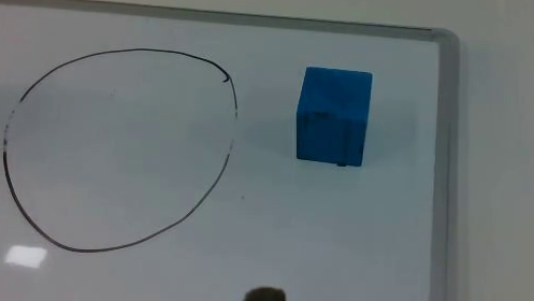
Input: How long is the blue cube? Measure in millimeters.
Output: 69 mm.
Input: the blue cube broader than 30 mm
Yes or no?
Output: Yes.
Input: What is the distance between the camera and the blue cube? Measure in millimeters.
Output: 452 mm.
